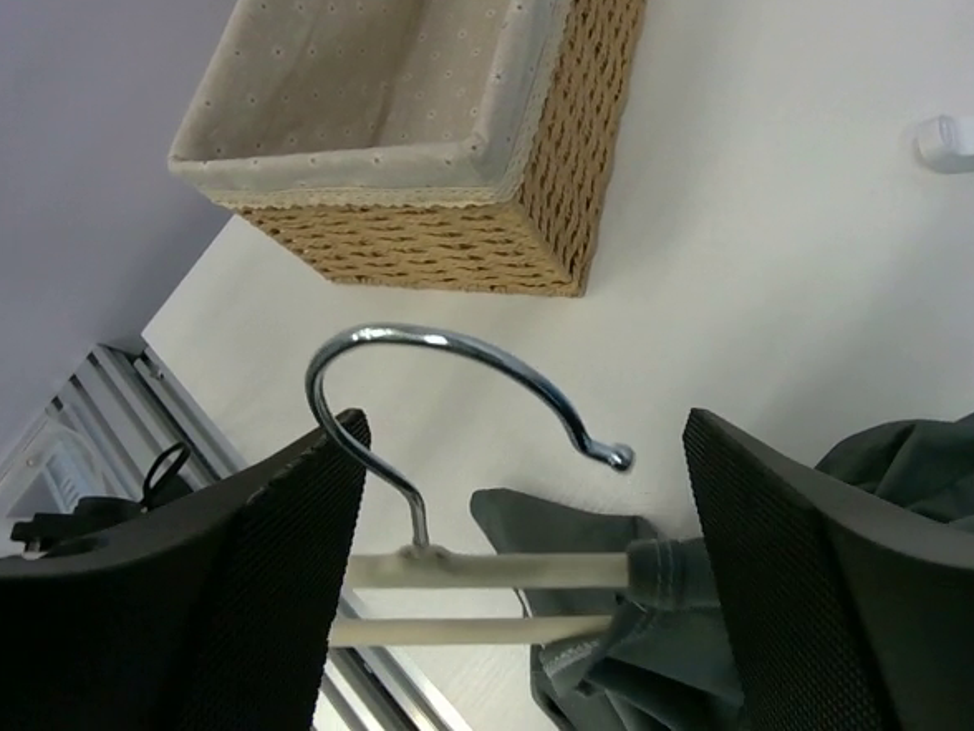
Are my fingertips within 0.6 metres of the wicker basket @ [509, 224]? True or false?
True

